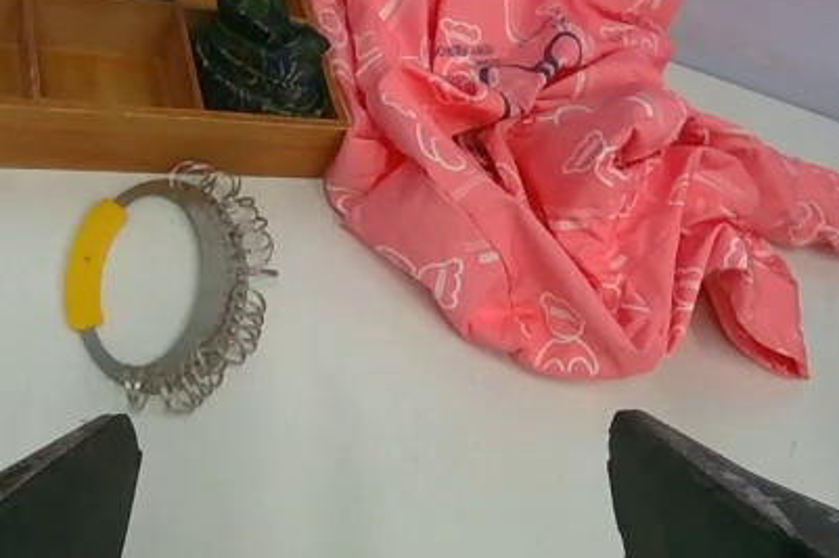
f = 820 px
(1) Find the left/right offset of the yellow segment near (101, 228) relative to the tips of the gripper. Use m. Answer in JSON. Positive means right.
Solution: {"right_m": -0.146}
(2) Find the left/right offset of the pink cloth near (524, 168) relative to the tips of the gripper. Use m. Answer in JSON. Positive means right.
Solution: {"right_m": 0.101}
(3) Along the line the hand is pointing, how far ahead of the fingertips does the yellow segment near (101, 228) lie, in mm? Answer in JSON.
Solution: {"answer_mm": 239}
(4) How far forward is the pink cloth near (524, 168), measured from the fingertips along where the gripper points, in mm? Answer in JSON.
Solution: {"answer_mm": 348}
